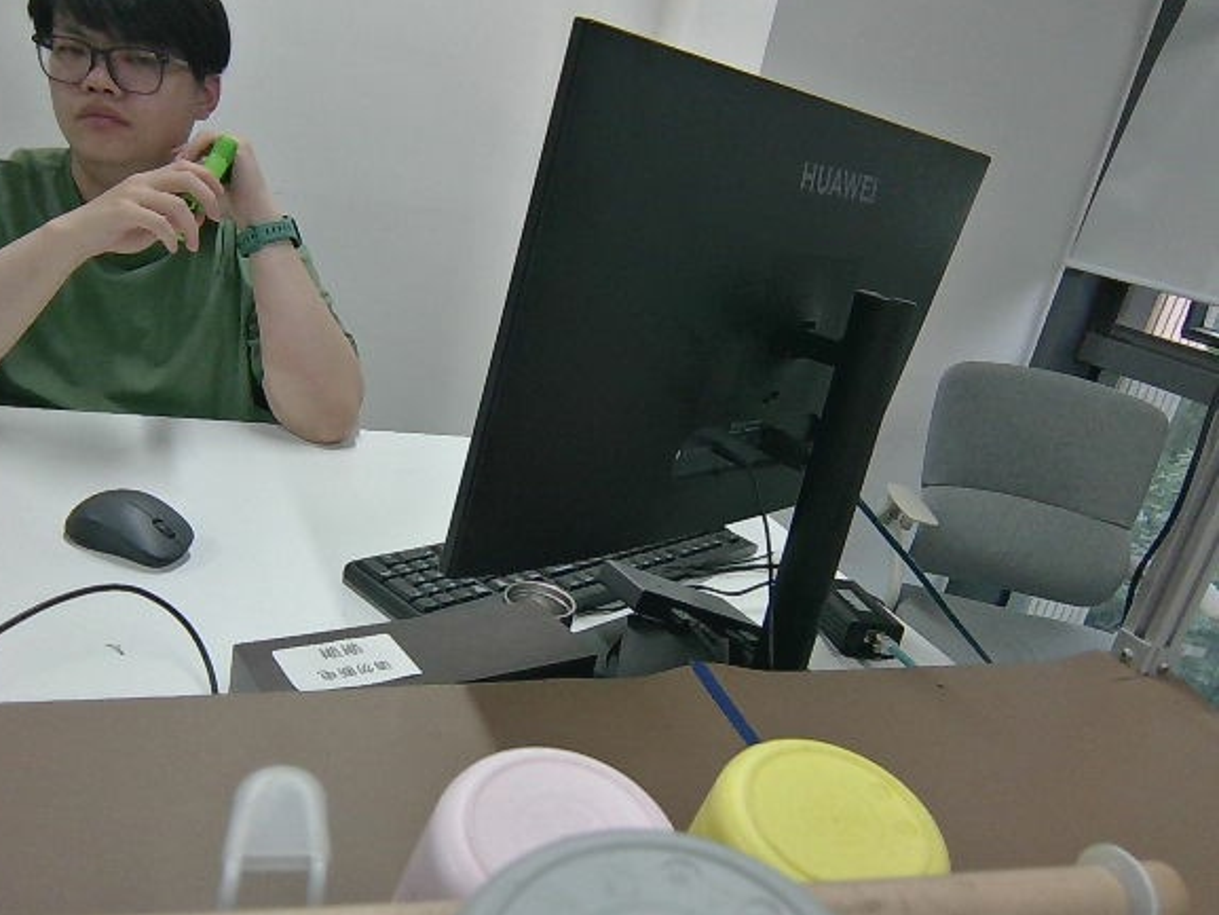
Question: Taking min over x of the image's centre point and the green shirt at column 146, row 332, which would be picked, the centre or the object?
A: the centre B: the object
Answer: B

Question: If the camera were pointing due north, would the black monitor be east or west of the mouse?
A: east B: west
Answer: A

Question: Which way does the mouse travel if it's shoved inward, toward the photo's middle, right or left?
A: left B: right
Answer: B

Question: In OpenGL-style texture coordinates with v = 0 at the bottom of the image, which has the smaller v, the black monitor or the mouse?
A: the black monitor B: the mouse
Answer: B

